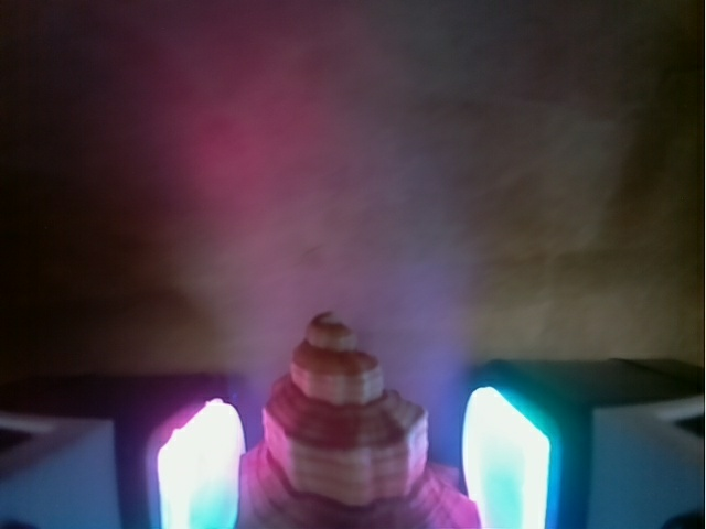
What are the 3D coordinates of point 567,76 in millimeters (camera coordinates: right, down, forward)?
(44, -37, 66)

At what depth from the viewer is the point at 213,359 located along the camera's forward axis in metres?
0.07

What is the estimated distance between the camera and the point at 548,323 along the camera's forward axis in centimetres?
7.1

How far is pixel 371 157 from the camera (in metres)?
0.07

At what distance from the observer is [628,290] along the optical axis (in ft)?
0.23

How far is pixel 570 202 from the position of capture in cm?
7.0

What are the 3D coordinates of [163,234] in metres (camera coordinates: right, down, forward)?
(-0.033, -0.007, 0.069)

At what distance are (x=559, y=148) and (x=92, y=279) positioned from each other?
0.313ft

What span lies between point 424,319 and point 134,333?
0.189ft

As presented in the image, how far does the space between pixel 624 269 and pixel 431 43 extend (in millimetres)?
59

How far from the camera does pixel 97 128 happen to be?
0.219ft

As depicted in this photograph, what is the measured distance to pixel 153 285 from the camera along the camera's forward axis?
70mm

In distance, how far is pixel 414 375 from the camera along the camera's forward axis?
0.235 ft

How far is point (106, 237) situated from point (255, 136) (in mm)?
35

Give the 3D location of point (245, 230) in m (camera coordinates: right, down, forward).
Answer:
(-0.017, -0.007, 0.070)

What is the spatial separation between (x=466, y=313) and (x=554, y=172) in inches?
1.28

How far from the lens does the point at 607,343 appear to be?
0.07 metres

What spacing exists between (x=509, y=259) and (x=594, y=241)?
0.72 inches
